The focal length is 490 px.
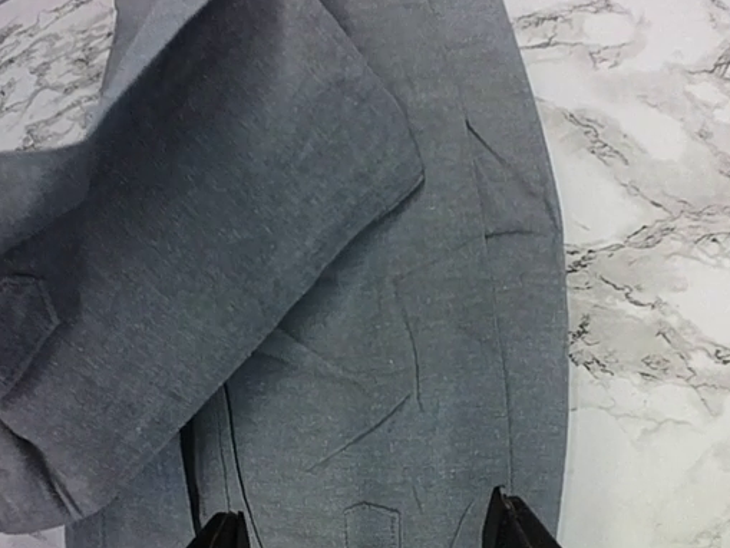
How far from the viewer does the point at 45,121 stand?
1.010 feet

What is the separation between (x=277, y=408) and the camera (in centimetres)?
21.1

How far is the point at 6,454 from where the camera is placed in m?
0.13

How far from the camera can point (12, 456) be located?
5.04 inches

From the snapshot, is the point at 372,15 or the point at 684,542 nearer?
the point at 684,542

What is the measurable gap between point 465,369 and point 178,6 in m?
0.18

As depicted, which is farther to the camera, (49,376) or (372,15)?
(372,15)

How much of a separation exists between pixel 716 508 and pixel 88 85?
463 millimetres

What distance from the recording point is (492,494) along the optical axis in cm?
18.5

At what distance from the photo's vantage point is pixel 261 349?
218 millimetres

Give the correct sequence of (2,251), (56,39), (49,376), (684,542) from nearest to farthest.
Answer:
1. (2,251)
2. (49,376)
3. (684,542)
4. (56,39)

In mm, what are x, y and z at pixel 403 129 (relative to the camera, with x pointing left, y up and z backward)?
(-18, 67, -225)

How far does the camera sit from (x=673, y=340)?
196 millimetres

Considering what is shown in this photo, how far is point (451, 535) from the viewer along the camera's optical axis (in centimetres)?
18.5

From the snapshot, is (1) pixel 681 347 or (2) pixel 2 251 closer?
(2) pixel 2 251

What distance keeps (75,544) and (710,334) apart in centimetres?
34.6

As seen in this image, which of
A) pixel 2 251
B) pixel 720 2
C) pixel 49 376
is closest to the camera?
pixel 2 251

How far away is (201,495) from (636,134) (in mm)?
281

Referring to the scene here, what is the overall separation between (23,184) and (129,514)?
18.3 centimetres

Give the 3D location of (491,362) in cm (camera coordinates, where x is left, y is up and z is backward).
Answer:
(-5.3, -3.7, -20.2)

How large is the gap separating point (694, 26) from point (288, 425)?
1.072ft

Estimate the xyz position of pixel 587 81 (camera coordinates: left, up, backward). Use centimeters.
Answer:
(-12.1, 10.5, -23.7)

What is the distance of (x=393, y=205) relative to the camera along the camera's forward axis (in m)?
0.22
